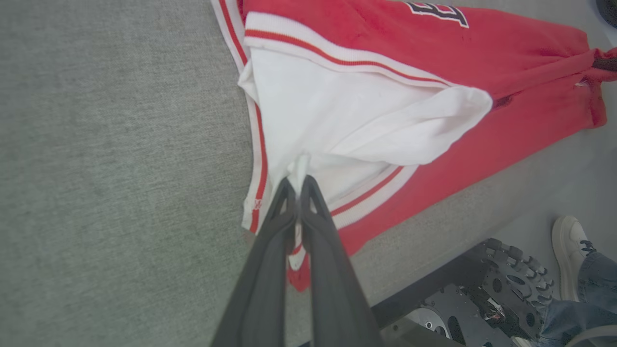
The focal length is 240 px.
Which one is less deep in the scene, the spot at pixel 128,199 or the spot at pixel 376,211?
A) the spot at pixel 376,211 B) the spot at pixel 128,199
-> B
Roughly how far is the spot at pixel 245,77 from the spot at pixel 216,51 in the actual scene?
A) 2.0 inches B) 0.3 inches C) 0.6 inches D) 1.1 inches
-> D
Could you work out the distance between the spot at pixel 57,262 and the spot at pixel 376,211?
A) 6.7 inches B) 12.5 inches
-> A
Can you measure the spot at pixel 179,251 to the spot at pixel 155,59?
A) 2.0 inches B) 3.0 inches C) 6.2 inches D) 4.3 inches
-> D
Which object lies further away from the lens, the spot at pixel 216,51 or the spot at pixel 179,251?
A) the spot at pixel 216,51 B) the spot at pixel 179,251
-> A
Need depth of the spot at pixel 155,59 from the camera.
A) 1.3 inches B) 2.1 inches C) 3.3 inches D) 5.3 inches
-> D
the depth at the spot at pixel 245,77?
A) 3.7 inches B) 5.5 inches
-> B
